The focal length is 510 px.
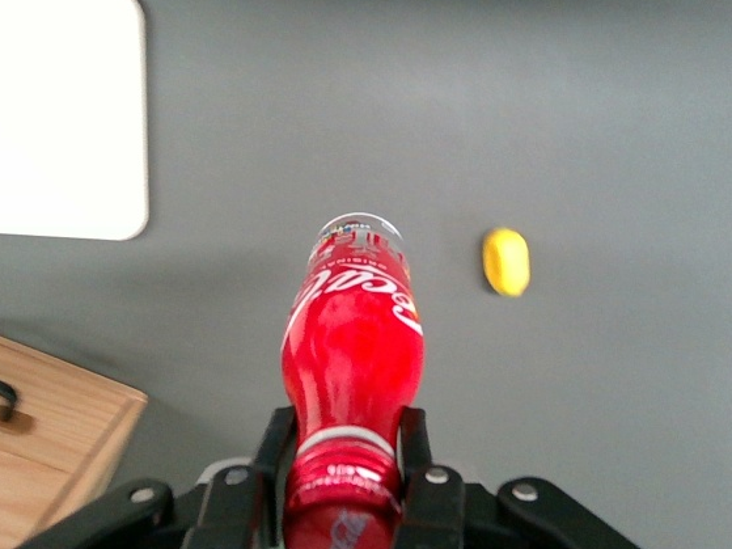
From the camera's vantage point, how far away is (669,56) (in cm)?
60.7

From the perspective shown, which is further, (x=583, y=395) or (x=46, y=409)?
(x=583, y=395)

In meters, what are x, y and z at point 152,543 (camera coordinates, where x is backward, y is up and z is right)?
(-0.099, -0.052, -0.041)

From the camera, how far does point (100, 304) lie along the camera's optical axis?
0.59 meters

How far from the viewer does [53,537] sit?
3.62 inches

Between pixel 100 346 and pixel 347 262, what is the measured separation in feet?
1.70

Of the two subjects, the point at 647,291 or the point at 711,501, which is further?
the point at 711,501

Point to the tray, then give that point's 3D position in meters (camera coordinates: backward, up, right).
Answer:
(41, 106), at (-0.532, 0.178, -0.345)

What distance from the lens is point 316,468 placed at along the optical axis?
0.12 meters

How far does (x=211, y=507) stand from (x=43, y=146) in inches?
22.67

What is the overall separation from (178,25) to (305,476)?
1.801 feet

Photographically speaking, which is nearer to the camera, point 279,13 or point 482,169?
point 279,13

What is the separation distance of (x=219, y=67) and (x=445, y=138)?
0.878 ft

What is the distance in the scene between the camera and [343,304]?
174 millimetres

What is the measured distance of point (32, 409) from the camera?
20.49 inches

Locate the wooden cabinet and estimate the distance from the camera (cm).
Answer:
(28, 452), 47.4 cm

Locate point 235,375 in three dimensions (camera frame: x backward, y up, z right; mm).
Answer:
(-639, -127, -164)

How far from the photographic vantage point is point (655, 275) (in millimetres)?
683

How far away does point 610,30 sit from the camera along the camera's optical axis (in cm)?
59.0
